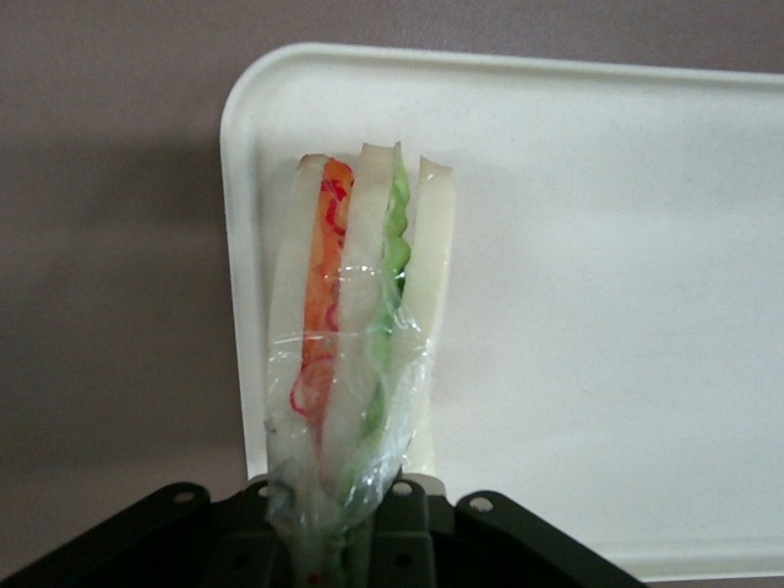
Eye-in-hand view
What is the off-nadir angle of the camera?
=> 21°
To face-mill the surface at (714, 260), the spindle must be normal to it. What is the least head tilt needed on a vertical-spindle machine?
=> 1°
